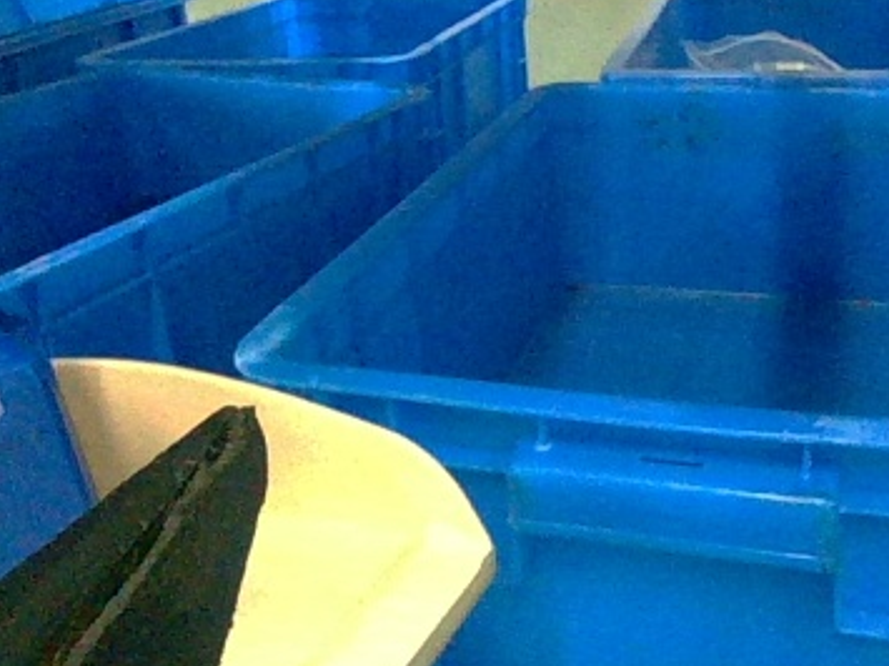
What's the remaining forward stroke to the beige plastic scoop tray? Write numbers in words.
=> twelve centimetres
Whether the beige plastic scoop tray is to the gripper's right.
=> nope
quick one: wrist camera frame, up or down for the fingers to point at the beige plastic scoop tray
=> down
